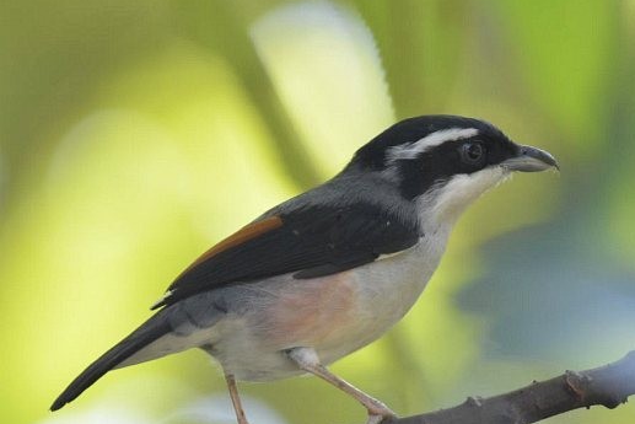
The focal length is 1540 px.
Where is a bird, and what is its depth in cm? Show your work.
Position in the image: (327, 263)
Endpoints: (50, 407), (511, 141)
Apparent size = √((511 − 50)² + (407 − 141)²) = 532 px
Physical size ≈ 14.3 cm
Depth = focal length × physical size ÷ apparent size = 1540 × 14.3 ÷ 532 = 41.4 cm
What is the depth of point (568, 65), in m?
0.248
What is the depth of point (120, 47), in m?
0.396
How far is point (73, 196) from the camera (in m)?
0.480
